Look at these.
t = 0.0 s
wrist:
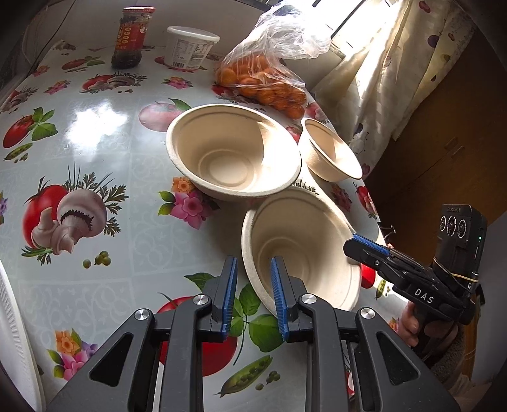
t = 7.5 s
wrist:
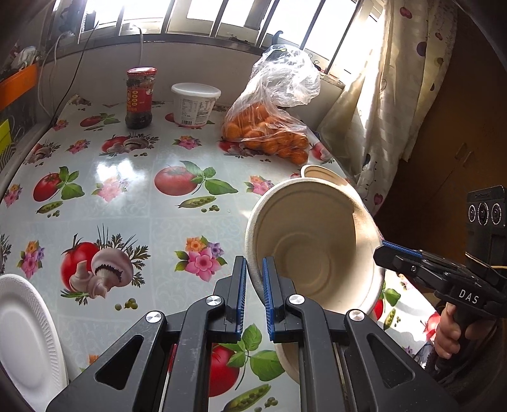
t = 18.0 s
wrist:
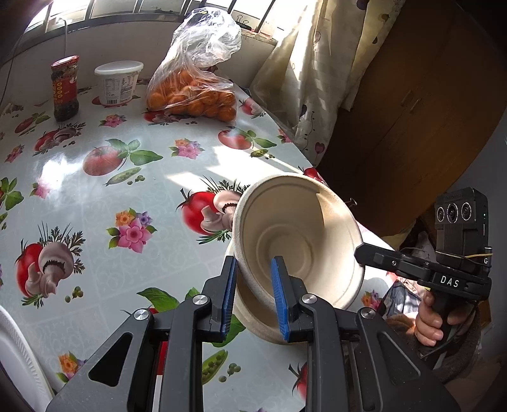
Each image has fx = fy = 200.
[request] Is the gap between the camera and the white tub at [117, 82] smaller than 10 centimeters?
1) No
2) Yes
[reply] 1
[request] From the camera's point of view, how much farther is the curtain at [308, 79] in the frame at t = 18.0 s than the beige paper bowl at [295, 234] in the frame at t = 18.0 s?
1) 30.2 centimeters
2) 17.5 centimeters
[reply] 1
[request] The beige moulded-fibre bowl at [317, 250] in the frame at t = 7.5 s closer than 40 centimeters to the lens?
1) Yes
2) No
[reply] 1
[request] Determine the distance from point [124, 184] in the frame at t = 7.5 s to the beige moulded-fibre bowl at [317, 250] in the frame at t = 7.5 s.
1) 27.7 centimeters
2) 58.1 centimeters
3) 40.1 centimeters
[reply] 1
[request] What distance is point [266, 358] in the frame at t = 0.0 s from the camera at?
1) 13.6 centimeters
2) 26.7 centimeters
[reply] 1
